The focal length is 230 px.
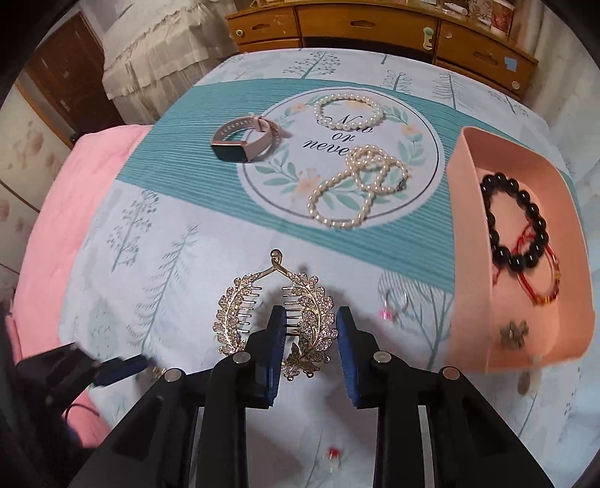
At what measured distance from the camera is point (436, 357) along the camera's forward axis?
0.124 meters

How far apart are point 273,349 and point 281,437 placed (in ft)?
0.300

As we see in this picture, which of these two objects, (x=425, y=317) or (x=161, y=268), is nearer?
(x=425, y=317)

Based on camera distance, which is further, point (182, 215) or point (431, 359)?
point (182, 215)

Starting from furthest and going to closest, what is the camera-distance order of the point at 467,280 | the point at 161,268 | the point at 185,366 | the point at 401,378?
the point at 161,268
the point at 185,366
the point at 467,280
the point at 401,378

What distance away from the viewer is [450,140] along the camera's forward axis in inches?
7.08

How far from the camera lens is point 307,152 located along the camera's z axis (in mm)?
195

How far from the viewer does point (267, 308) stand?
0.133 meters

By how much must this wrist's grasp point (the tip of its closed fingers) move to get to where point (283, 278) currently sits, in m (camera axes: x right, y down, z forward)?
(-0.017, -0.025, 0.011)

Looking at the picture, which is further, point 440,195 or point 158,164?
point 158,164

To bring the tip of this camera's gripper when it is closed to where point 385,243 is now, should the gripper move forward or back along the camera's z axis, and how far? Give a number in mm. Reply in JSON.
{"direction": "forward", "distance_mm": 26}

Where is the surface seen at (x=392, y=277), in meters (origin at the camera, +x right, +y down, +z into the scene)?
(0.056, 0.013, 0.147)

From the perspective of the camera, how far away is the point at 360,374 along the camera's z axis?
7.1 centimetres

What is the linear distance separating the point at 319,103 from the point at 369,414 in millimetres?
291

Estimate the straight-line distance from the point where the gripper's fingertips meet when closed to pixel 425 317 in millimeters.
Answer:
76

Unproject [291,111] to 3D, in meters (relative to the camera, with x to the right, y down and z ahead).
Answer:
(-0.021, -0.168, 0.222)

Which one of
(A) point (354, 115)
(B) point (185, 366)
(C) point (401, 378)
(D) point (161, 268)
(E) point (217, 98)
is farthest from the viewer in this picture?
(E) point (217, 98)

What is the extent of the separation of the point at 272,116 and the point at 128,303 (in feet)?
0.836

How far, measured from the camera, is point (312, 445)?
0.382ft

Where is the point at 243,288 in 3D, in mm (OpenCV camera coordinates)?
(-39, 18, 132)

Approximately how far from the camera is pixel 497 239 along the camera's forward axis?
0.128 meters

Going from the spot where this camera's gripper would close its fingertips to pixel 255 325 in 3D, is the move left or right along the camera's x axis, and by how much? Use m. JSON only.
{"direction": "left", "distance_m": 0.033}

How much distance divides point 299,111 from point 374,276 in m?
0.198

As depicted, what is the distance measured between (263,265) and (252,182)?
8.0 cm

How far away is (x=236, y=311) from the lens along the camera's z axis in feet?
0.418

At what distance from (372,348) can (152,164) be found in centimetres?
32.6

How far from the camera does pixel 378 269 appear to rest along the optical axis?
0.150m
